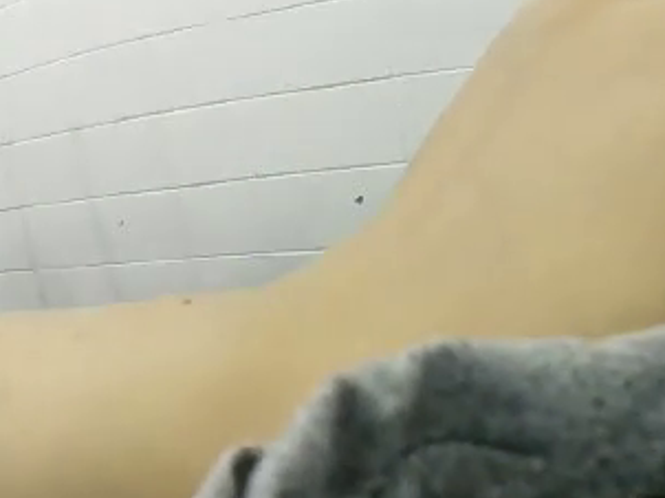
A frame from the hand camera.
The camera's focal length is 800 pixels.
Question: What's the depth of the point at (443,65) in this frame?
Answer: About 1.66 m from the camera.

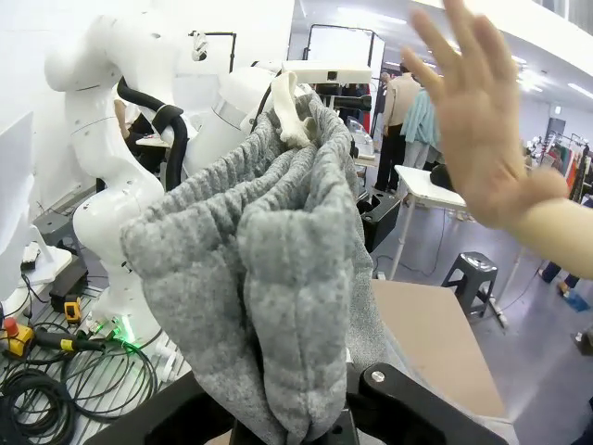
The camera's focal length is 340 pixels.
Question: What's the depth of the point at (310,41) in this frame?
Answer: About 4.33 m from the camera.

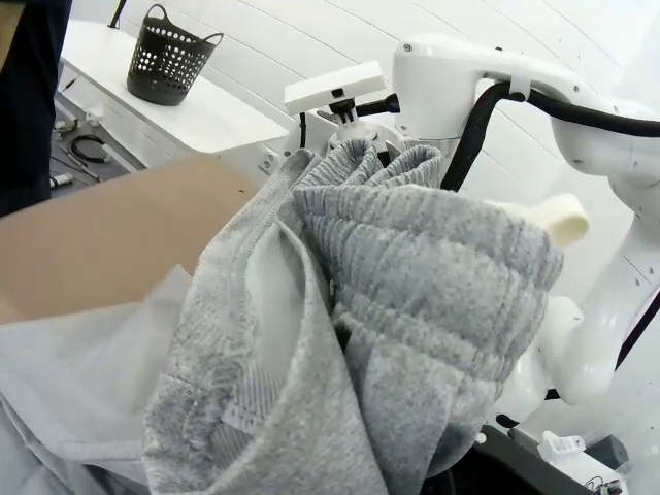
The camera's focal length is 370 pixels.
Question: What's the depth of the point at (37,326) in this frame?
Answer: About 0.31 m from the camera.

